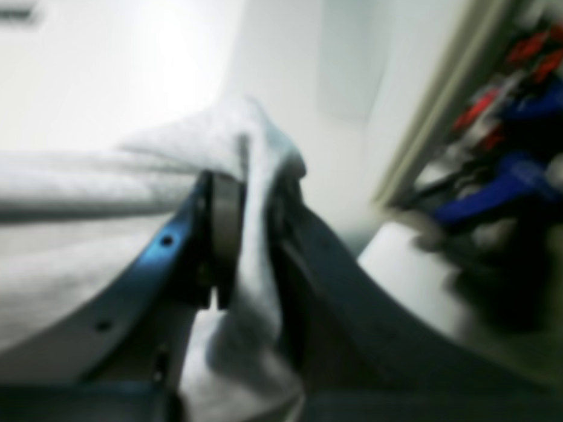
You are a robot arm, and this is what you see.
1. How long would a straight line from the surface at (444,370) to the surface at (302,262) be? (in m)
Around 0.033 m, point to point.
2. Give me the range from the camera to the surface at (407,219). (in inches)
It's about 13.5 in away.
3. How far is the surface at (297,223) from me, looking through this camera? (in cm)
9.1 cm.
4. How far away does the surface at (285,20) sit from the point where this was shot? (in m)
0.484 m from the camera.
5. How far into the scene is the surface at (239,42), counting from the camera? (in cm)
Roughly 45.8 cm from the viewpoint.
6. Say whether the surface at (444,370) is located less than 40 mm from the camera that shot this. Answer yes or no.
no
